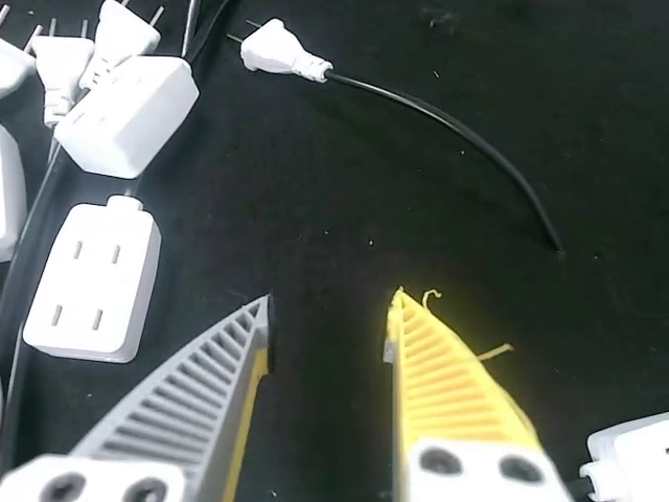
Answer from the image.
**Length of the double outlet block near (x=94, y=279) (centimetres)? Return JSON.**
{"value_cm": 5.5}

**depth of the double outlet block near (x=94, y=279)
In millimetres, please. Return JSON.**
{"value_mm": 149}

